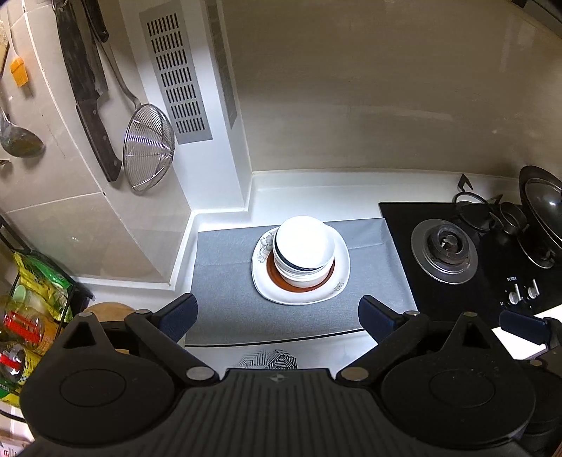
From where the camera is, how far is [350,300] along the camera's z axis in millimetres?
542

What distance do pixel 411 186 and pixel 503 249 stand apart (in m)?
0.37

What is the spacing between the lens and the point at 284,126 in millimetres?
639

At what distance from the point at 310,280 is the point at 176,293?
30.2cm

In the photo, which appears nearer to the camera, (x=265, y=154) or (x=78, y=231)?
(x=78, y=231)

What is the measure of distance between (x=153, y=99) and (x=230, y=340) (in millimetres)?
516

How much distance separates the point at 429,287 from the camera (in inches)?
21.20

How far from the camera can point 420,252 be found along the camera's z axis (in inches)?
23.40

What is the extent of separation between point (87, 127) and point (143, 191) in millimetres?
184

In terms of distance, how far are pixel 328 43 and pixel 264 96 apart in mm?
204

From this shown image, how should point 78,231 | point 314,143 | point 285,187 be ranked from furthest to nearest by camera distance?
point 285,187, point 314,143, point 78,231

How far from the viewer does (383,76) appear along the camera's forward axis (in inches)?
19.99

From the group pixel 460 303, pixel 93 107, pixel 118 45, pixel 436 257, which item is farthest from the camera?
pixel 436 257

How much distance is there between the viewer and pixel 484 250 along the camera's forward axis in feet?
1.90

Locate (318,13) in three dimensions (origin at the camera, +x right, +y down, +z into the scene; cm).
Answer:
(8.2, -47.5, 40.1)

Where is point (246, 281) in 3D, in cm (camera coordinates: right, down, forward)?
(-7.7, 10.0, 59.3)

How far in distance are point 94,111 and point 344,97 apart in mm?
539

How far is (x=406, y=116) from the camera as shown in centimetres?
58.5

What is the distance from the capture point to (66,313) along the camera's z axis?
0.48m

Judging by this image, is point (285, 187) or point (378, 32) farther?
point (285, 187)

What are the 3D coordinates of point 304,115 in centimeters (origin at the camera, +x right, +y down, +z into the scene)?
(6.2, -30.7, 61.1)

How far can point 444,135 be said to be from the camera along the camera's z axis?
2.016 ft

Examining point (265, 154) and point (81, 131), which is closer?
point (81, 131)
